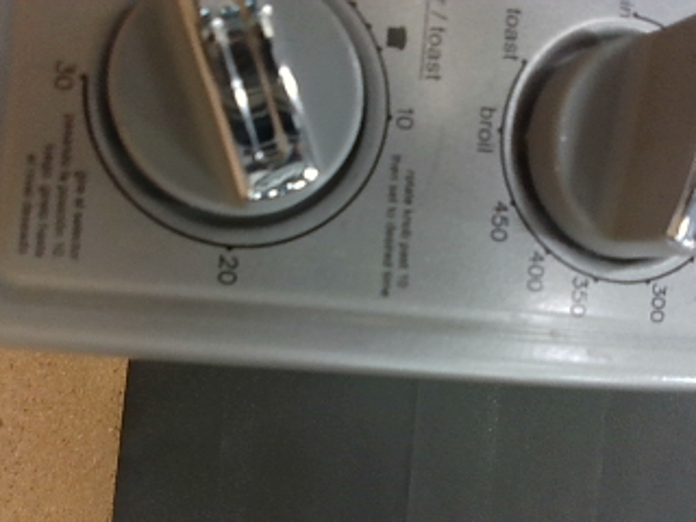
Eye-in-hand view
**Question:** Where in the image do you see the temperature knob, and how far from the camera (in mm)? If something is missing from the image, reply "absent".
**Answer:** 620,142, 98 millimetres

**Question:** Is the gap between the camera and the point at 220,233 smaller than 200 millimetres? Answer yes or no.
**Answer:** yes

